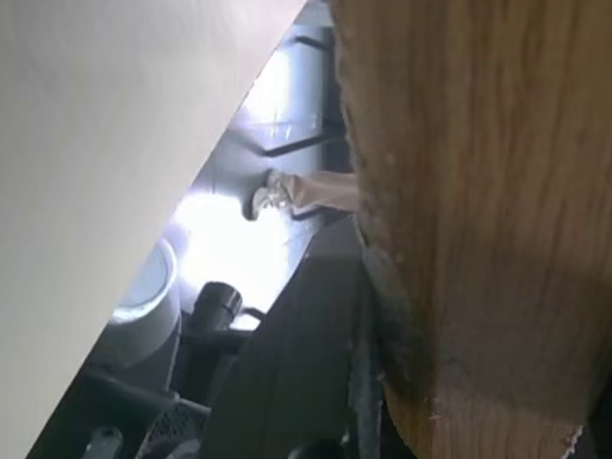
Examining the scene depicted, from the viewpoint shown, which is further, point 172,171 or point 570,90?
point 172,171

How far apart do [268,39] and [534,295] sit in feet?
0.603

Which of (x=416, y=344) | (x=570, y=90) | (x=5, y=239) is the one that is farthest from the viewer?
(x=5, y=239)

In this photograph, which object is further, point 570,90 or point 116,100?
point 116,100

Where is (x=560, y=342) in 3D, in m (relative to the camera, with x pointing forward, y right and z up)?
(0.070, 0.027, -0.012)

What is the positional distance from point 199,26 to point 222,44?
0.014 m

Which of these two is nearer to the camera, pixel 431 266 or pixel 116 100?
pixel 431 266

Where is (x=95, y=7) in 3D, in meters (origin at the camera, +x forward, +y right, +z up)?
(0.158, -0.048, 0.051)

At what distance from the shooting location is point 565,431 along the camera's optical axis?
0.087 metres

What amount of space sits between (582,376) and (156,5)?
144 millimetres

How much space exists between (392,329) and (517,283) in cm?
1.8

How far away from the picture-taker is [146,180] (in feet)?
0.619

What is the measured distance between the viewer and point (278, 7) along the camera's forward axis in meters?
0.232

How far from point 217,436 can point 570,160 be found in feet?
0.132

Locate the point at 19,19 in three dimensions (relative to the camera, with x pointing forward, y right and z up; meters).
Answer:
(0.141, -0.058, 0.043)

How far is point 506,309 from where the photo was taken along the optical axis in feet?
0.219

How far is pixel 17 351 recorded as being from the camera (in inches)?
6.32

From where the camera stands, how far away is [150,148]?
0.187 meters

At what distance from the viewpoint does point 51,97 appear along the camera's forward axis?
0.153 meters

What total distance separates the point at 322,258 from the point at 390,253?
15 millimetres

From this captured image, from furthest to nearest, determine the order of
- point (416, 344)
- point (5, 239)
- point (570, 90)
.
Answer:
point (5, 239) > point (416, 344) > point (570, 90)

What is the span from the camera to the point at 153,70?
0.180 meters

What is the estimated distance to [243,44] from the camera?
0.216 m
